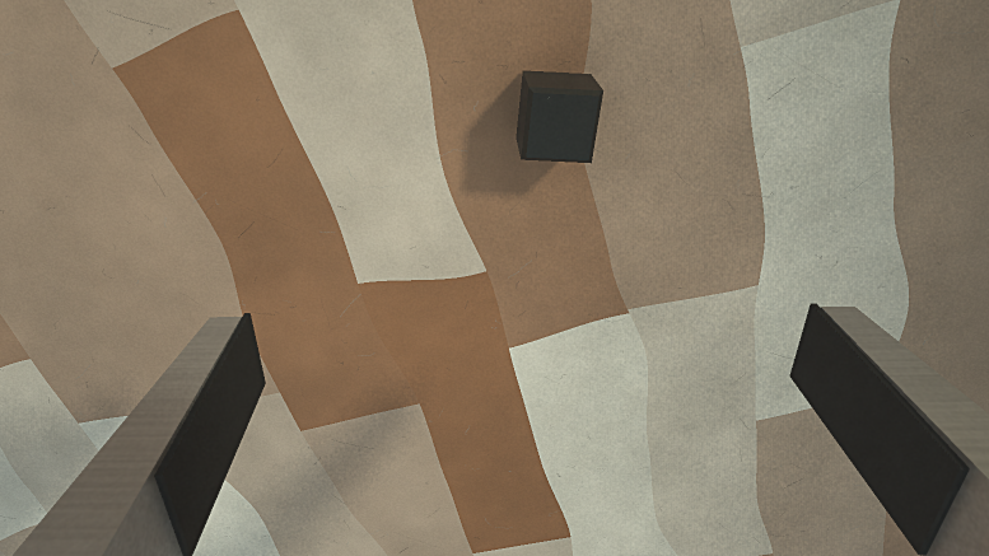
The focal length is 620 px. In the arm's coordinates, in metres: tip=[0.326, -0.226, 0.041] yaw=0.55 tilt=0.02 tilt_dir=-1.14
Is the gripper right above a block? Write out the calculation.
Block: pixel (558, 116)
Going straight down, the gripper lands at: (498, 154)
Gap right in the picture ≈ 0.015 m
Gap up in the picture ≈ 0.019 m
Picture right, in the arm's axes = (cos(yaw), sin(yaw)) = (cos(0.55), sin(0.55)) = (0.853, 0.523)
Picture up, in the arm's axes = (-sin(yaw), cos(yaw)) = (-0.523, 0.853)
Move = gap right × picture right + gap up × picture up = 0.015 × (0.853, 0.523) + 0.019 × (-0.523, 0.853) = (0.003, 0.024) m
Goal = tip + move = (0.326, -0.226) + (0.003, 0.024) = (0.329, -0.202) m
Distance to move = √(0.003² + 0.024²) = 0.024 m
Lined up (within 0.02 m)? 0.024 ≥ 0.02, so no
